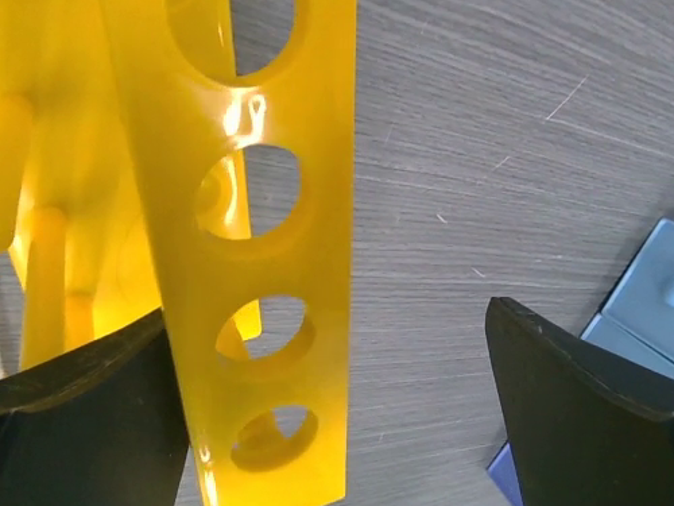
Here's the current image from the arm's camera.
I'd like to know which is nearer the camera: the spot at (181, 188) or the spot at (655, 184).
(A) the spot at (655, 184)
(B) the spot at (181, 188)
(B)
